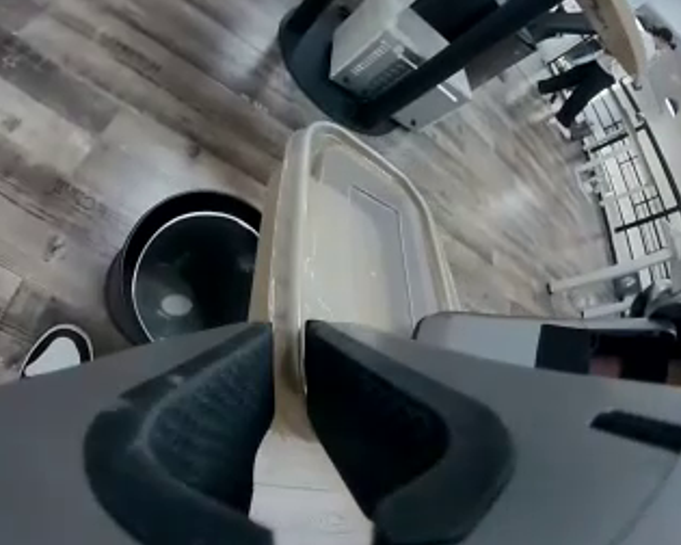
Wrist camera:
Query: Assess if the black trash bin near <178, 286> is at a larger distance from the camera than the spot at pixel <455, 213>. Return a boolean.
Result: false
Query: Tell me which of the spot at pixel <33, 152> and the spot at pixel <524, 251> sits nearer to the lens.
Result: The spot at pixel <33, 152> is closest.
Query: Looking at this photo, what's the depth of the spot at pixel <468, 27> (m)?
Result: I'd estimate 1.102 meters.
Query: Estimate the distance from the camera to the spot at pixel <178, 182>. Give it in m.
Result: That's 0.631 meters.
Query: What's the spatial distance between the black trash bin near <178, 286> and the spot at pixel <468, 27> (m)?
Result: Best guess: 1.434 meters.
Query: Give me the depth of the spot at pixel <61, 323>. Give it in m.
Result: That's 0.475 meters.
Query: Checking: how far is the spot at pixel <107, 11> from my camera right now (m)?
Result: 0.519 meters from the camera.
